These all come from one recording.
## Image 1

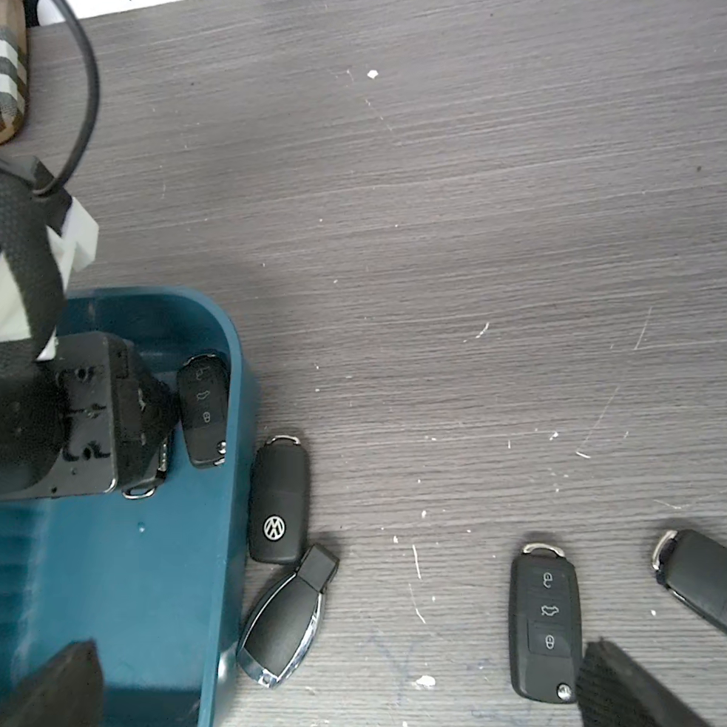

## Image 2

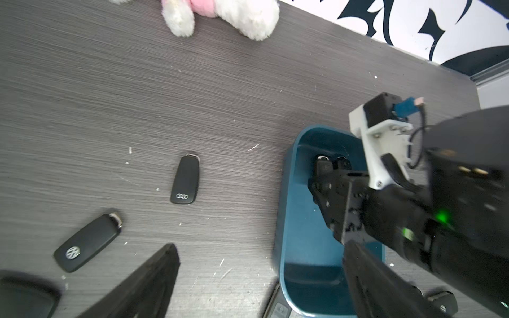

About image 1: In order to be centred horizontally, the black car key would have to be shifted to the left.
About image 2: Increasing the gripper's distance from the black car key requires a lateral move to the right.
